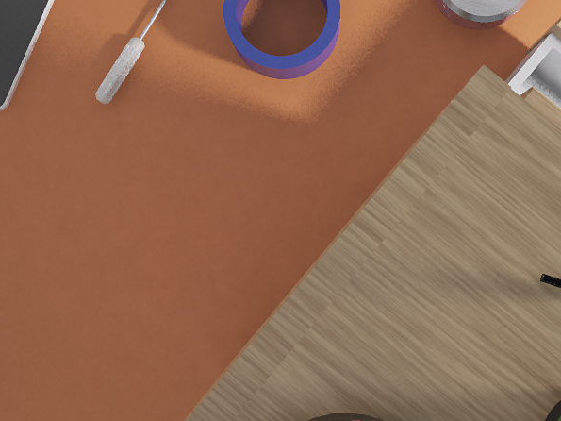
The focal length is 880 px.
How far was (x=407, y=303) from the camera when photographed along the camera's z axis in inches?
15.14

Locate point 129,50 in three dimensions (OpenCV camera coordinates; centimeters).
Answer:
(-13.1, -13.9, 76.7)

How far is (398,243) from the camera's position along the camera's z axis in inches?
15.19

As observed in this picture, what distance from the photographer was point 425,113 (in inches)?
30.13

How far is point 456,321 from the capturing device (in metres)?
0.38

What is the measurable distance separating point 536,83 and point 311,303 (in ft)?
1.43

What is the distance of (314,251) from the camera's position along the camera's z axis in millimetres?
767

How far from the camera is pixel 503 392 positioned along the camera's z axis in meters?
0.38

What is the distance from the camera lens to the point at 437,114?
0.77 m

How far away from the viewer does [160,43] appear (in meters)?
0.78

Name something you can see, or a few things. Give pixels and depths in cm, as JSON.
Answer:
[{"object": "screwdriver", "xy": [126, 60], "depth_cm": 76.7}]

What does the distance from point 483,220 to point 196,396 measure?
1.468 ft

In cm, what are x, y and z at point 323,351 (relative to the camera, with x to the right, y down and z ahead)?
(1.9, 6.2, 38.6)
